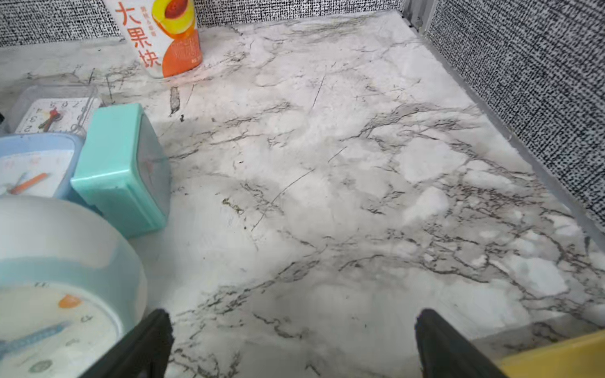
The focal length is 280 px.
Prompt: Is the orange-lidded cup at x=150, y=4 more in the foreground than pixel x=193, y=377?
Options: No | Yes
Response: No

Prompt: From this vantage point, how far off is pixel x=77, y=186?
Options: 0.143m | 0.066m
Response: 0.143m

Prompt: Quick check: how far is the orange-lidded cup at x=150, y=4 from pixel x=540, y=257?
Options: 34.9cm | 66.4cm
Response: 34.9cm

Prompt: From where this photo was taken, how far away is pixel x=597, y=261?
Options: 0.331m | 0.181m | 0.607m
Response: 0.181m

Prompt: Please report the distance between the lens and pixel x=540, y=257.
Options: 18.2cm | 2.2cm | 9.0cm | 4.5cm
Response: 18.2cm

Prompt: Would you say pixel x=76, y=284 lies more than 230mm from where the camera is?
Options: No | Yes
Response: No

